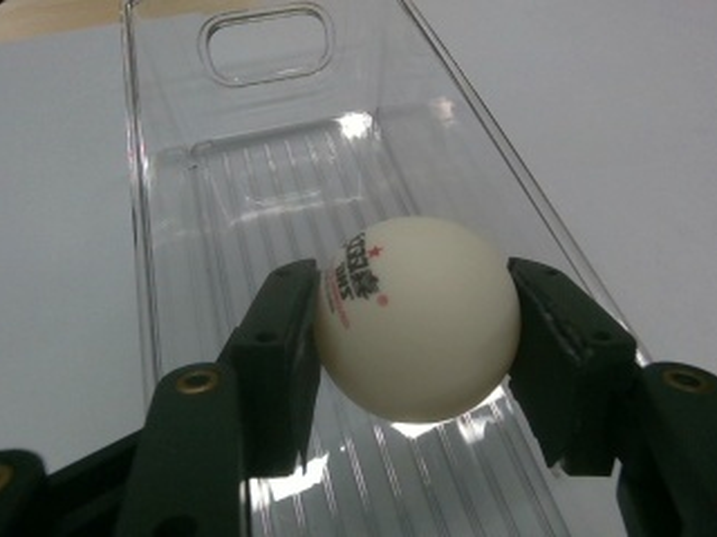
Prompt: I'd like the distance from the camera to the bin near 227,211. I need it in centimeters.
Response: 21.5 cm

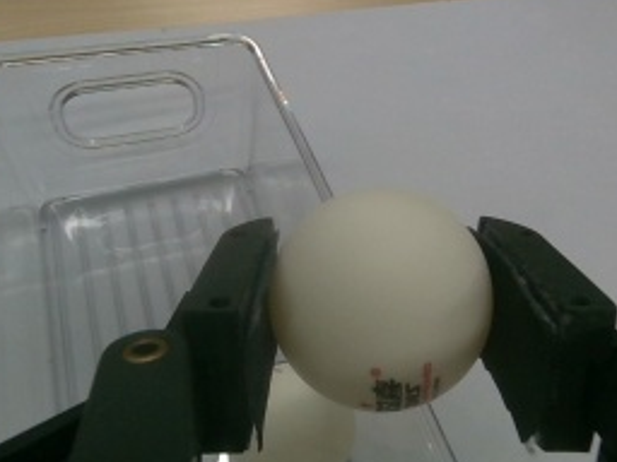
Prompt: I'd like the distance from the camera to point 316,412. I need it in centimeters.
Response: 17.3 cm

